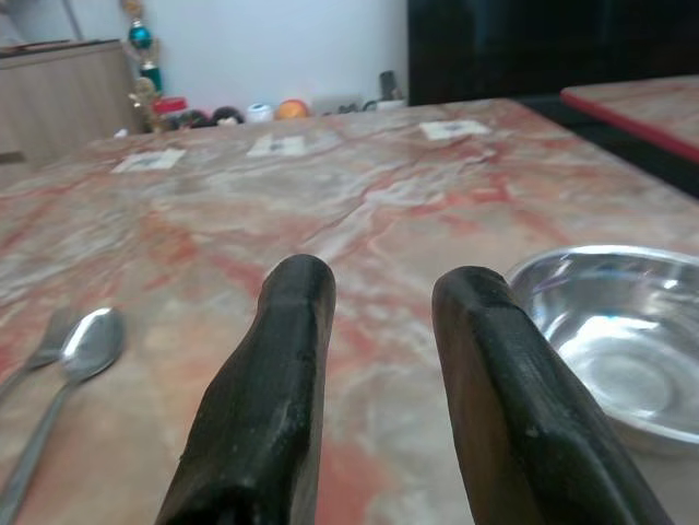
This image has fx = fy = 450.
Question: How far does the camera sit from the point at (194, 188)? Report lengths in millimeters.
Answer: 599mm.

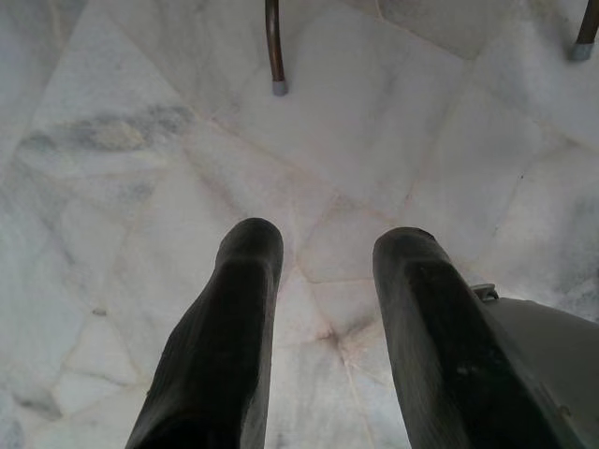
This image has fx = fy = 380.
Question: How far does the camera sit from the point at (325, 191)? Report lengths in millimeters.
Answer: 628mm.

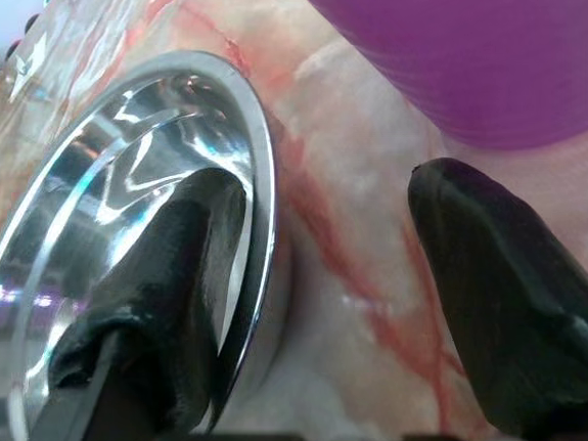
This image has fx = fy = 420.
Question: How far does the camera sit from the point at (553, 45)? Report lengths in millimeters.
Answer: 64mm.

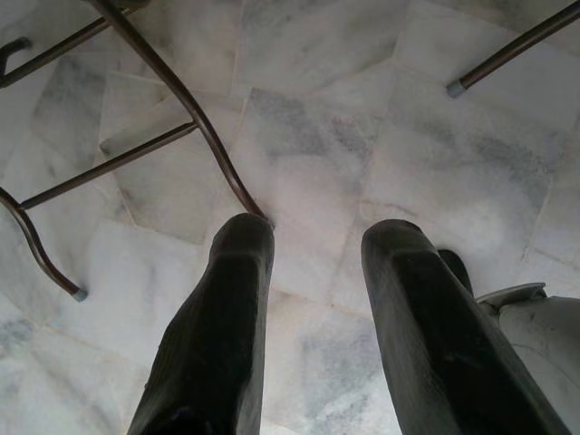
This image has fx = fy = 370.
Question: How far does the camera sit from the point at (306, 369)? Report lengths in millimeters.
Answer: 669mm.

